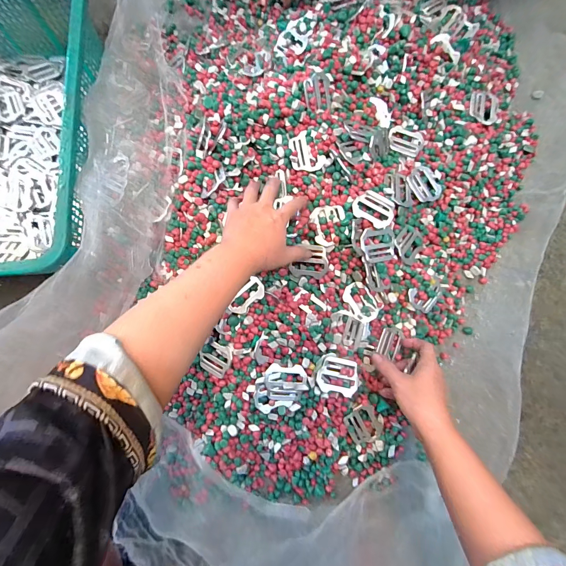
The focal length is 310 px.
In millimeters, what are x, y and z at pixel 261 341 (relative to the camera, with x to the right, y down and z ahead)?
(-30, 82, 438)

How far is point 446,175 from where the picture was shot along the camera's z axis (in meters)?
0.501

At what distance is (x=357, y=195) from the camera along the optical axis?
1.487 ft

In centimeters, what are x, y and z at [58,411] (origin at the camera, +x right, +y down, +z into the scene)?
(-13.5, 7.7, 19.0)

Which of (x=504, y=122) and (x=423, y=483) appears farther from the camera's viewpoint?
(x=504, y=122)

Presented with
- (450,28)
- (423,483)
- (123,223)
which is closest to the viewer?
(423,483)

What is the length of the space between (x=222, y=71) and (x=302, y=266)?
34.6cm

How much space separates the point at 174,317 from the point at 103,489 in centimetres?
12.2

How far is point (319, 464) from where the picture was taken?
17.99 inches

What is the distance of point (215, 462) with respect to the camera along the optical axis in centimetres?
44.3

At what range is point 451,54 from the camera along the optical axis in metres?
0.511

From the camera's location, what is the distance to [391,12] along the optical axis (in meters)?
0.502

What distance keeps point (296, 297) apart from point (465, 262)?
0.921 ft

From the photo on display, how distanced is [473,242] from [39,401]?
0.572 meters

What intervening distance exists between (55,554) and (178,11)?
804 mm

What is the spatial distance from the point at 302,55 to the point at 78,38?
33.6cm

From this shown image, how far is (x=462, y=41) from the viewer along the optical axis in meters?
0.541

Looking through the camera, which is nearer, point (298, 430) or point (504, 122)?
point (298, 430)

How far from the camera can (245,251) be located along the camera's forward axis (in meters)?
0.345

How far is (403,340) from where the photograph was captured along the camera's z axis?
46.7 centimetres

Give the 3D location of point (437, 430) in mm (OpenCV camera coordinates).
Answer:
(167, 159, 339)

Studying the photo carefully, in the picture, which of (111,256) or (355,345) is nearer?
(355,345)

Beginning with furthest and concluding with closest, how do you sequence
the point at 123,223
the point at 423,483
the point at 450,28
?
the point at 450,28 > the point at 123,223 > the point at 423,483
